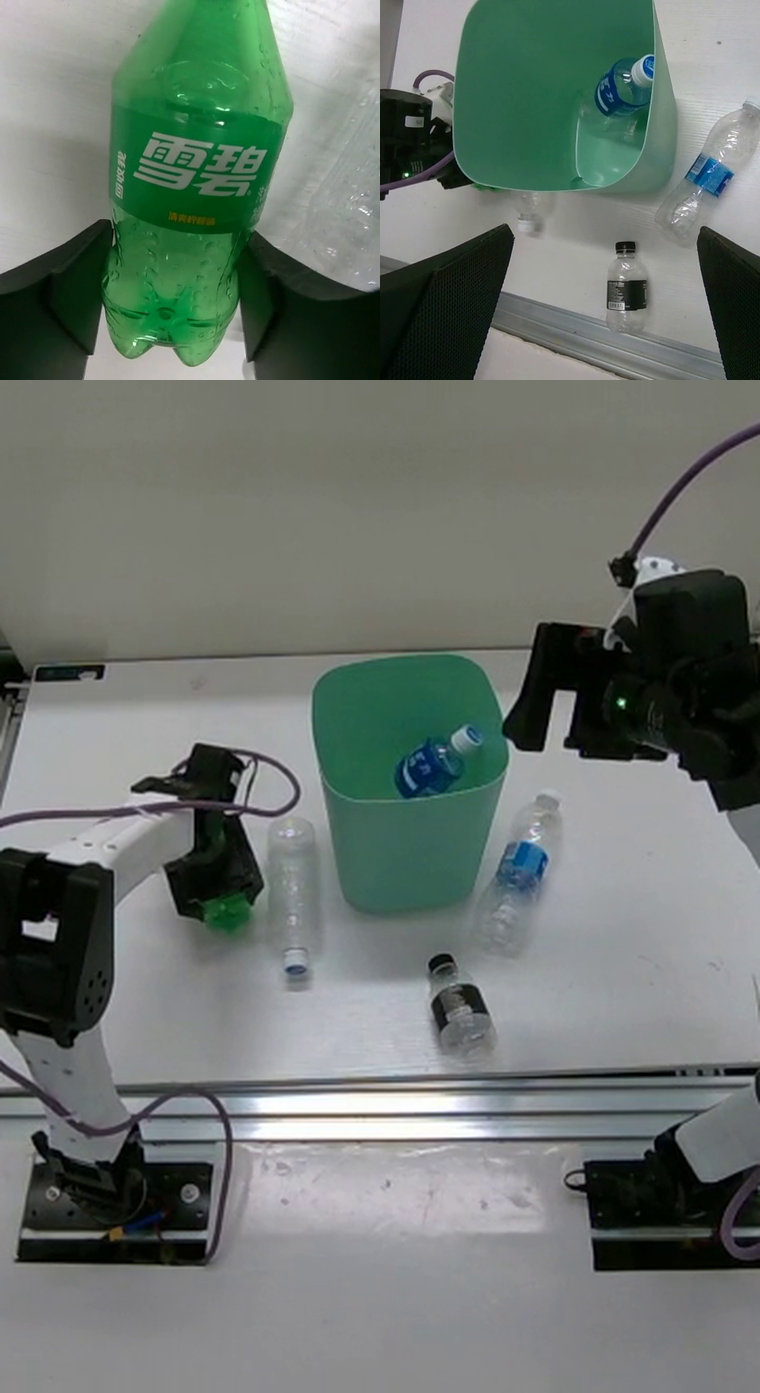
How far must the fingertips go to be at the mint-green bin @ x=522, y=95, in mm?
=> 317 millimeters from the fingertips.
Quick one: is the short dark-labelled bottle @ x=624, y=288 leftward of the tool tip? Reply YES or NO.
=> NO.
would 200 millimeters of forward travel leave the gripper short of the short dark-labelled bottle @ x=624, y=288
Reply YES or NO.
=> NO.
